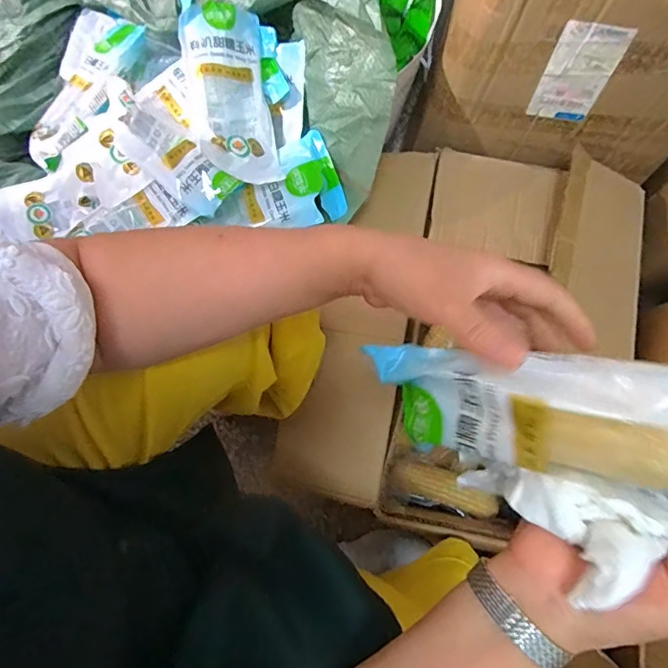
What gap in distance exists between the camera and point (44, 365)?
27.0 cm

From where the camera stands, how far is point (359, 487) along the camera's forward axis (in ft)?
2.068

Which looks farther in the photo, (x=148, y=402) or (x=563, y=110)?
(x=563, y=110)

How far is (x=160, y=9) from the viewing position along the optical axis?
74.4cm

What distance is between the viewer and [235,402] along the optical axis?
1.586 feet

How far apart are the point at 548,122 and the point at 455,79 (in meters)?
0.146

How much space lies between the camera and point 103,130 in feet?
2.224

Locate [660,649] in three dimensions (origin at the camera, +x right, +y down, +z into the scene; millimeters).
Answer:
(355, 344, 532)

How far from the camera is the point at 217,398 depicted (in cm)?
46.7

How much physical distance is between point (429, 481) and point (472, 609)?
1.451 feet

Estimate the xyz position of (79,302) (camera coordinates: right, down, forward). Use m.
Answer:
(-0.144, -0.018, 0.262)

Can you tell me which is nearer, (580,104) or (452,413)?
(452,413)

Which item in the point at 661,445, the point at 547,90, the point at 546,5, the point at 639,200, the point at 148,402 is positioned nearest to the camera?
the point at 661,445

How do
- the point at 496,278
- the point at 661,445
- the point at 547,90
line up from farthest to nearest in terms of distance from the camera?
the point at 547,90 > the point at 496,278 > the point at 661,445

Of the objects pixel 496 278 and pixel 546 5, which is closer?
pixel 496 278

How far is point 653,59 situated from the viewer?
56.0cm

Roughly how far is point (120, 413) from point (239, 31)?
54.8 cm

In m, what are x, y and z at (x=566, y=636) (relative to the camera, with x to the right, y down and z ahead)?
(0.121, 0.158, 0.253)

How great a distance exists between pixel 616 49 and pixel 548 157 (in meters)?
0.179

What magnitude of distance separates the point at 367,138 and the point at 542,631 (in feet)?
1.805

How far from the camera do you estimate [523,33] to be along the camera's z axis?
56.3cm

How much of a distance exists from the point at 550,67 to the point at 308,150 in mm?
326

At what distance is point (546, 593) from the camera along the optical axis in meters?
0.258
